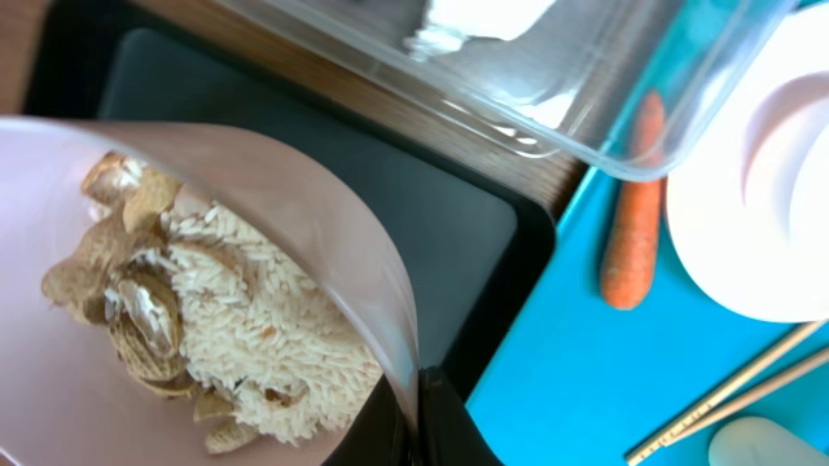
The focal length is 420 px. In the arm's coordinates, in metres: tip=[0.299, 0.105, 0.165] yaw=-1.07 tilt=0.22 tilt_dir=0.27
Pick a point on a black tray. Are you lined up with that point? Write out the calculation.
Black tray: pixel (124, 69)
Spot straight below the gripper: (400, 221)
Offset right in the image ≈ -0.153 m
Offset up in the image ≈ 0.086 m
Image right, in the arm's axes = (cos(yaw), sin(yaw)) = (cos(-1.07), sin(-1.07)) = (0.480, -0.877)
Image up, in the arm's axes = (-sin(yaw), cos(yaw)) = (0.877, 0.480)
Move = offset right × image right + offset up × image up = -0.153 × (0.480, -0.877) + 0.086 × (0.877, 0.480) = (0.002, 0.175) m
New position = tip + move = (0.299, 0.105) + (0.002, 0.175) = (0.301, 0.280) m
Distance to move = √(0.002² + 0.175²) = 0.175 m
Lined up (within 0.02 m)? 0.175 ≥ 0.02, so no
